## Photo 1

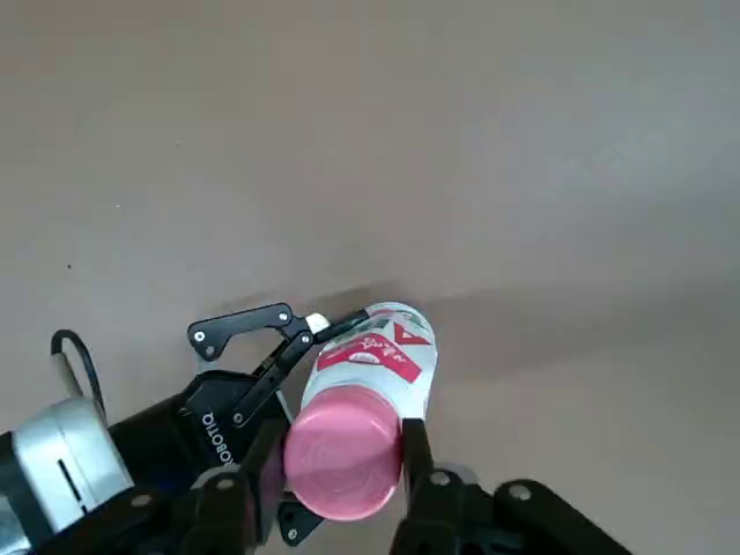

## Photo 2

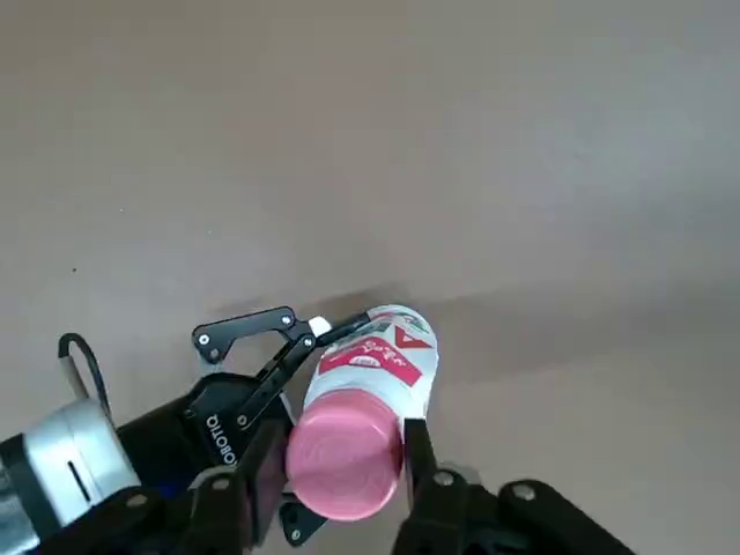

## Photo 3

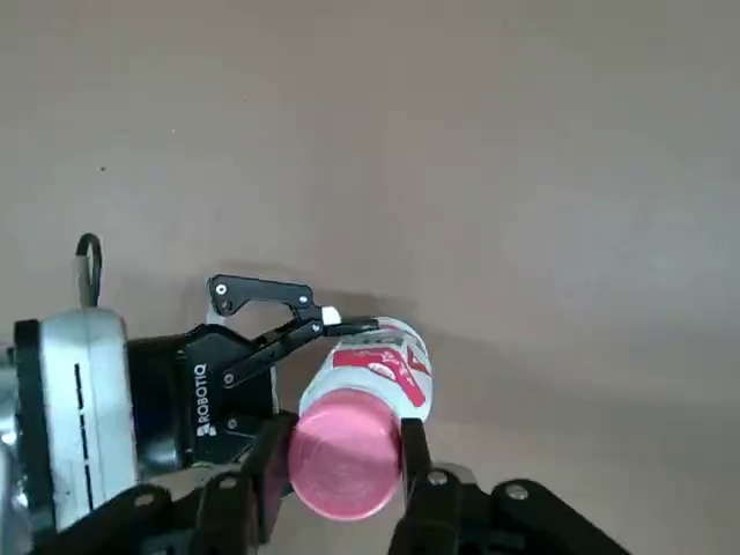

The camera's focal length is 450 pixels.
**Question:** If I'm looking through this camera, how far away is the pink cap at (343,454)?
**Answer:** 0.136 meters

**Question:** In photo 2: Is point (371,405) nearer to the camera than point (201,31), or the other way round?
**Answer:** point (371,405)

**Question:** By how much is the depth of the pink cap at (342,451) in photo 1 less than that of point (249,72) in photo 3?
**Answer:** 0.212 meters

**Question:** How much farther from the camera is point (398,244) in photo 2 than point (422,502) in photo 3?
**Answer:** 0.238 meters

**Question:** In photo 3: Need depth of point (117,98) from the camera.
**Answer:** 0.362 meters

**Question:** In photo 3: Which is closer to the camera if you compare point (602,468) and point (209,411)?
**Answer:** point (209,411)

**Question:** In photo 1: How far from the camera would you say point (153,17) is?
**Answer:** 0.346 meters

